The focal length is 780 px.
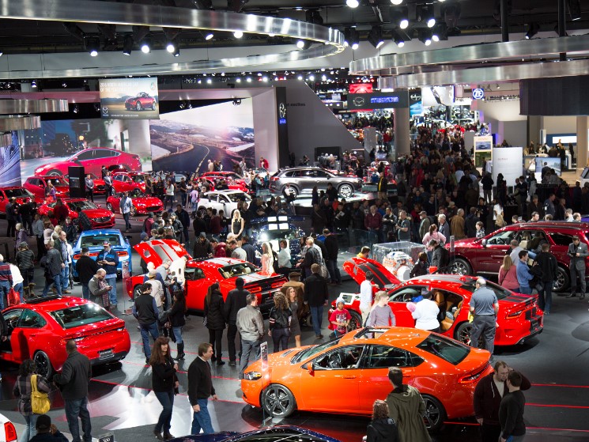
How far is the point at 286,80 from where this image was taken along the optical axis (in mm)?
43476

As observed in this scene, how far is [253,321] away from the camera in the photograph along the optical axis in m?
12.1

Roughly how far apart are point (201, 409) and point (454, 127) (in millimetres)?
57954

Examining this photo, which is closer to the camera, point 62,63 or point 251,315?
point 251,315

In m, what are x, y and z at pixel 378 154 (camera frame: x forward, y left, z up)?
(45.95, -4.94, 3.92)

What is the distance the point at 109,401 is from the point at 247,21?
617cm

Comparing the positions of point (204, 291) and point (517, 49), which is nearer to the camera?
point (517, 49)

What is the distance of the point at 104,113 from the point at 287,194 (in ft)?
32.1

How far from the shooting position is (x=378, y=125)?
7348cm

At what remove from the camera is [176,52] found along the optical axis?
2402cm

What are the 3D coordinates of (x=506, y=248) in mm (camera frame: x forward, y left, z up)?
(17809, -4852, -634)

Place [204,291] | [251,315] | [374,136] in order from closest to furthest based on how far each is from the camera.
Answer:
[251,315], [204,291], [374,136]

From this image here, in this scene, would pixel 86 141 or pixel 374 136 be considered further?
pixel 374 136

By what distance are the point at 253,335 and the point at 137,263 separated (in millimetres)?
11334

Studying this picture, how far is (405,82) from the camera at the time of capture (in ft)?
55.4

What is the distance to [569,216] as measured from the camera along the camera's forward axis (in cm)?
1969

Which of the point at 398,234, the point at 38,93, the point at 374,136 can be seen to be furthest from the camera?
the point at 374,136

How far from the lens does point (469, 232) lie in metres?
21.2

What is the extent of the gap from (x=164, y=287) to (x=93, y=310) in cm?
151

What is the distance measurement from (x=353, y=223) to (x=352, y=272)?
7.70m

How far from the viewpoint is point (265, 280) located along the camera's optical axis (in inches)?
617

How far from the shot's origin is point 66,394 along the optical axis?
394 inches

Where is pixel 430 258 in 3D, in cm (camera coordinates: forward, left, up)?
(1823, -318, -87)
